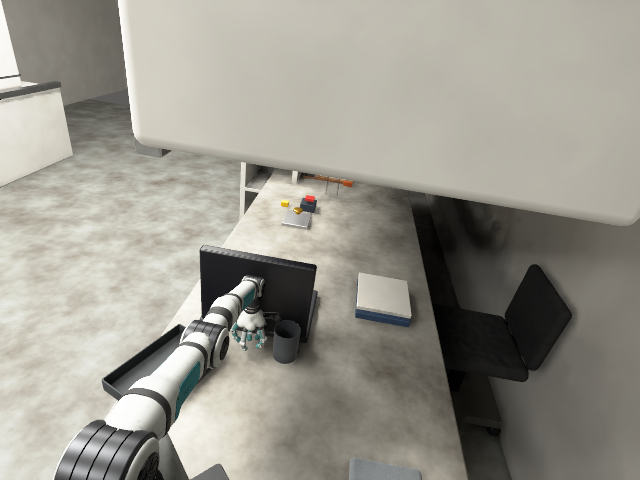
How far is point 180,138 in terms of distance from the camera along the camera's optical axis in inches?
29.12

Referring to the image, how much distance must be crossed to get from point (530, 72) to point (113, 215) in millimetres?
4009

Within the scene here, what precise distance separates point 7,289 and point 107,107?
549.2 centimetres

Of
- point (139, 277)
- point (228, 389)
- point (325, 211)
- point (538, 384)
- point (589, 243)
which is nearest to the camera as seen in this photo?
point (228, 389)

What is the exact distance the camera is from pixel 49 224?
3.537m

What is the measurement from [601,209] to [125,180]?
4819 millimetres

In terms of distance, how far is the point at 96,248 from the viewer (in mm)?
3314

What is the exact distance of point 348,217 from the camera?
252.8cm

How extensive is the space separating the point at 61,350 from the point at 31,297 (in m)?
0.634

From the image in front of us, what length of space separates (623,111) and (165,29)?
0.772 metres

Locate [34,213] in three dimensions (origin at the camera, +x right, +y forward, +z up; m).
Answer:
(-2.735, 3.665, 0.254)

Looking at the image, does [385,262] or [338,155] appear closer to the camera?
[338,155]

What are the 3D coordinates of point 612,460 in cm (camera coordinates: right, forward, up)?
(107.6, 140.7, -81.1)

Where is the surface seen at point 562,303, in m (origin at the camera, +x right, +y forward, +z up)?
(1.148, 1.811, -0.301)

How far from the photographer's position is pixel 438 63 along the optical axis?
623 mm

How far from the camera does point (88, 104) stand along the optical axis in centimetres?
714.2

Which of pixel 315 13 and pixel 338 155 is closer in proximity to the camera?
pixel 315 13

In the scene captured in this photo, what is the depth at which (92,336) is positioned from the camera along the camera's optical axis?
8.157 feet

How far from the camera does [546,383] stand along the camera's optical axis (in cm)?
188.1

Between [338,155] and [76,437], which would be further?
[338,155]

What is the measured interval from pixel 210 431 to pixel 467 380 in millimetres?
1820

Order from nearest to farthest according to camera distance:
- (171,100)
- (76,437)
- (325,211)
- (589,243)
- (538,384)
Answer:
(76,437)
(171,100)
(589,243)
(538,384)
(325,211)

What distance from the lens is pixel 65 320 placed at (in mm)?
2573
